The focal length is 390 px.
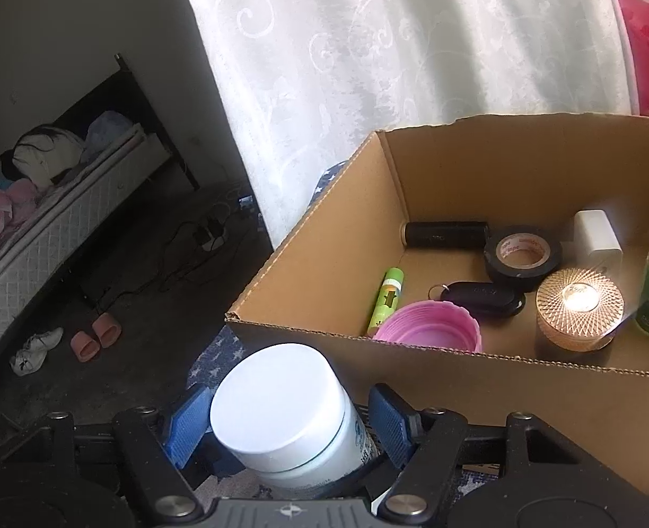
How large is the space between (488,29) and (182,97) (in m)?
1.663

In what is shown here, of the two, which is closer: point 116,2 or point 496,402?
point 496,402

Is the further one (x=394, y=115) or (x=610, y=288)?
(x=394, y=115)

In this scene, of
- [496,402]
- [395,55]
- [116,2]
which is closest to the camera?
[496,402]

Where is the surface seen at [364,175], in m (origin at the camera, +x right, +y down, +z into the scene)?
(0.030, -0.066, 0.289)

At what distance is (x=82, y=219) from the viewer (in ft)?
5.234

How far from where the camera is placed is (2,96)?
212.5 centimetres

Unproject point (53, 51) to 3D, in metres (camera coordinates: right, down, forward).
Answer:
(-1.690, -1.430, 1.829)

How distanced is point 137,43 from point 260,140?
1935 millimetres

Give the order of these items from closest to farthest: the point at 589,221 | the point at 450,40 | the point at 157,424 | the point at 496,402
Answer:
the point at 157,424, the point at 496,402, the point at 589,221, the point at 450,40

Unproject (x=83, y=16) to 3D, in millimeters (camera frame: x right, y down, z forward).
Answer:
(-1351, -1499, 1656)

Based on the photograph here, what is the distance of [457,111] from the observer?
0.855 metres

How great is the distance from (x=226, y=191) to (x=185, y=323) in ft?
3.512

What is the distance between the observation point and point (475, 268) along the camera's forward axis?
30.3 cm

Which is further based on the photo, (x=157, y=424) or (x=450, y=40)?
(x=450, y=40)

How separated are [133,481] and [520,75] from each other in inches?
42.51

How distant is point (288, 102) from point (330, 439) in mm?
441

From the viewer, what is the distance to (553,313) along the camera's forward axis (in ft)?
0.635

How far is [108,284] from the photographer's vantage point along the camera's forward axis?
1.680 metres

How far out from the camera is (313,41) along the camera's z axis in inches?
18.87

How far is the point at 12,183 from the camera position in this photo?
1700 mm

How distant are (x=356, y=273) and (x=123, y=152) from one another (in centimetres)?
194.1

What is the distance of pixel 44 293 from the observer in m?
1.419
